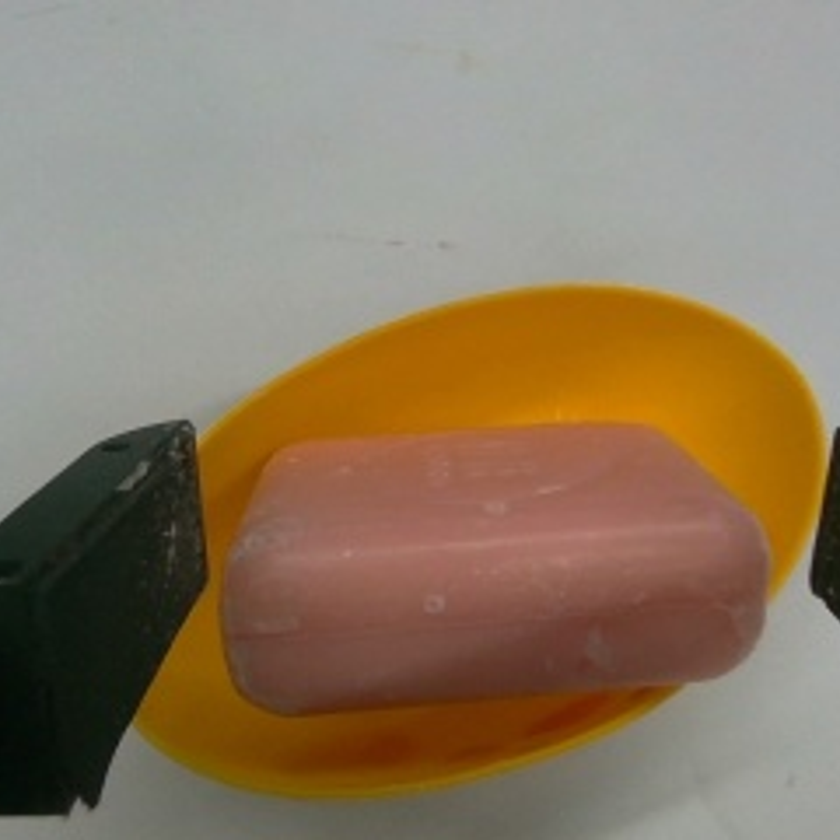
<question>As the camera sees it, how much left or right, up or down, and forward or back does the pink soap bar at pixel 491,561 need to travel to get to the yellow dish at pixel 551,355?
a: right: 1.5 centimetres; down: 3.1 centimetres; forward: 4.8 centimetres b: right: 1.5 centimetres; up: 3.1 centimetres; forward: 4.8 centimetres</question>
<answer>b</answer>
<question>Would a finger opening of 2 centimetres be too small for the pink soap bar?
a: No b: Yes</question>
<answer>b</answer>
